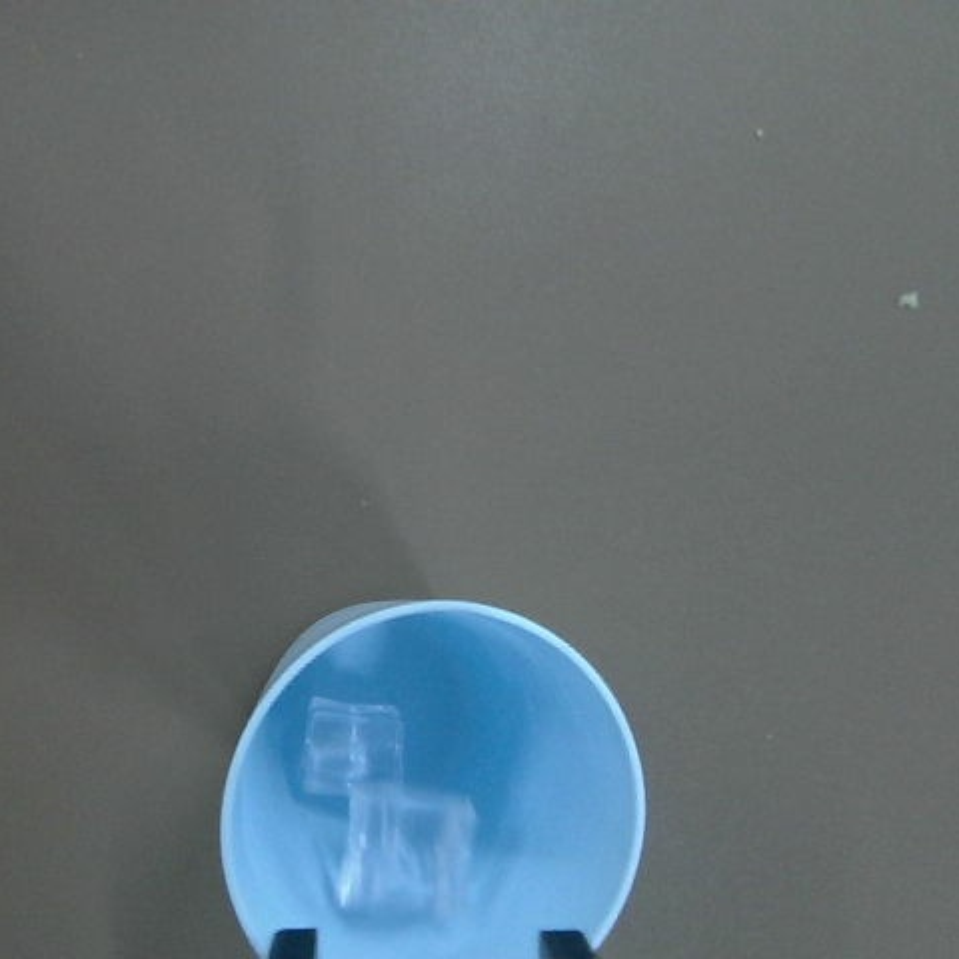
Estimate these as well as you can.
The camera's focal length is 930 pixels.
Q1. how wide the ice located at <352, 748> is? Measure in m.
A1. 0.025

